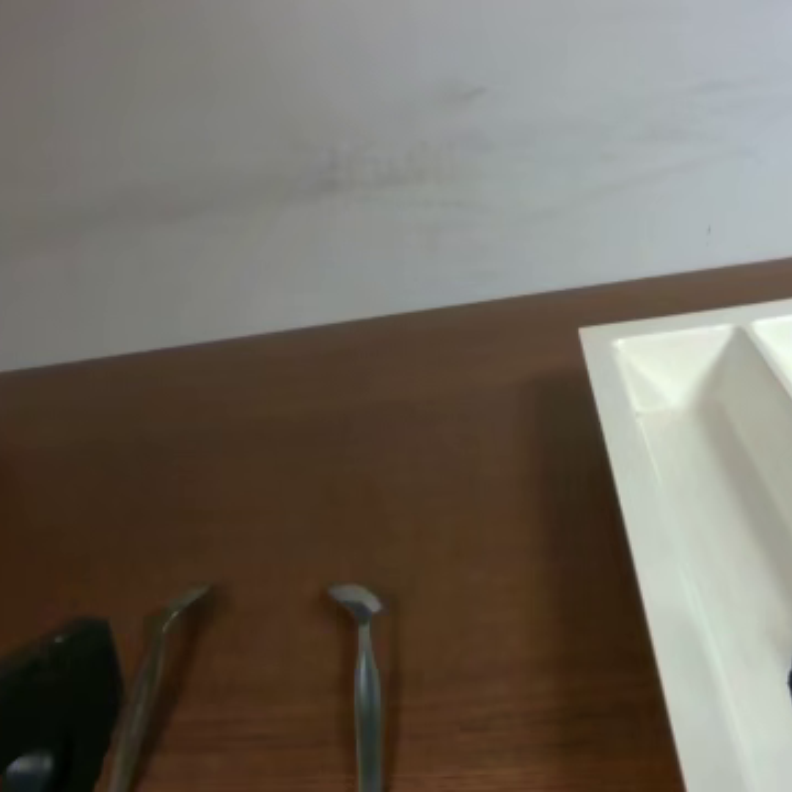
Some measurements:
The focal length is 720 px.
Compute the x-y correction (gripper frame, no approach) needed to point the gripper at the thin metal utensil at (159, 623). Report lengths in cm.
You'd move 14.6 centimetres left and 17.7 centimetres down.
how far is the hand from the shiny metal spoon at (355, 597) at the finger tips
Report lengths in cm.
My estimate: 25.0 centimetres.
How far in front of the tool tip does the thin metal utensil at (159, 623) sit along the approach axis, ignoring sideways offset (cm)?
About 18.9 centimetres along the axis.
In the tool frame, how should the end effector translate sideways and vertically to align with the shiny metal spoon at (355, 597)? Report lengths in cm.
Move 5.0 centimetres left and 15.8 centimetres down.
